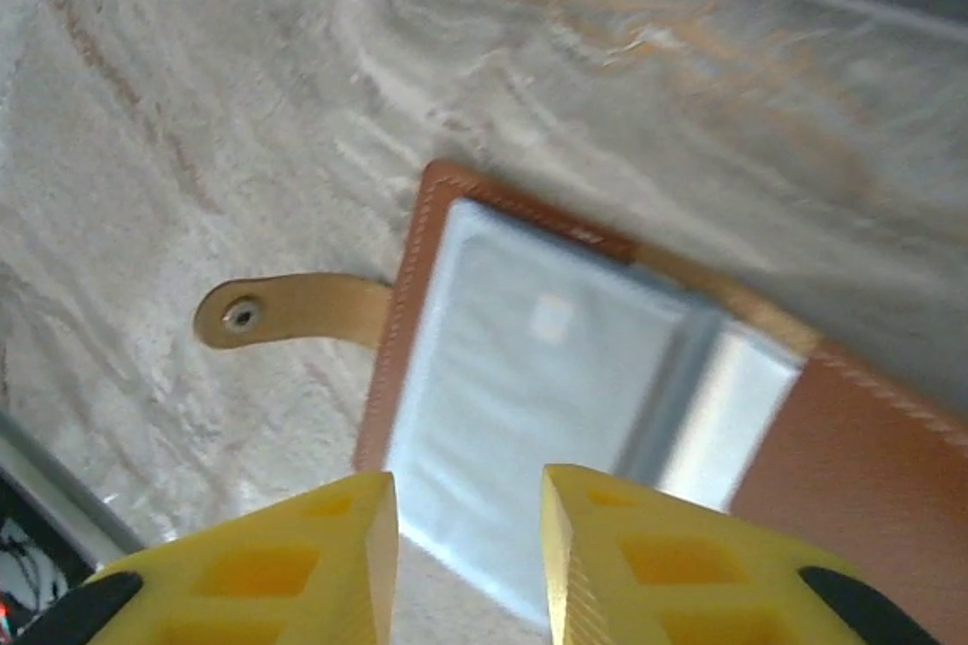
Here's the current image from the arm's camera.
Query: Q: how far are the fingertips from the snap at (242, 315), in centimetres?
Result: about 10.2 centimeters
